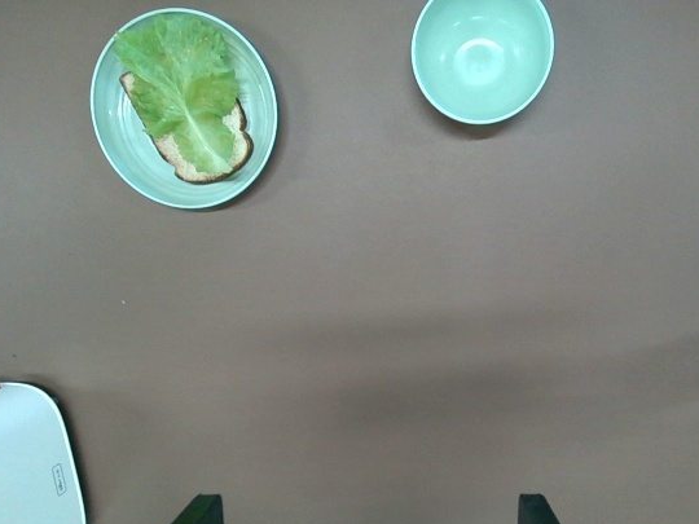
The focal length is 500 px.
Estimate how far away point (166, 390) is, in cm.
61.3
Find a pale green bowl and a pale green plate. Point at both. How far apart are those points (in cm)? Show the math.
Pale green bowl: at (482, 52), depth ≈ 51.0 cm
Pale green plate: at (128, 148), depth ≈ 54.2 cm
Difference in the image plane ≈ 39.0 cm
Depth difference = 54.2 - 51.0 = 3.2 cm
Distance = √(difference in the image plane² + depth difference²) = √(39.0² + 3.2²) = 39.1 cm
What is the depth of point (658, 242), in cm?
55.3
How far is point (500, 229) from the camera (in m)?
0.557
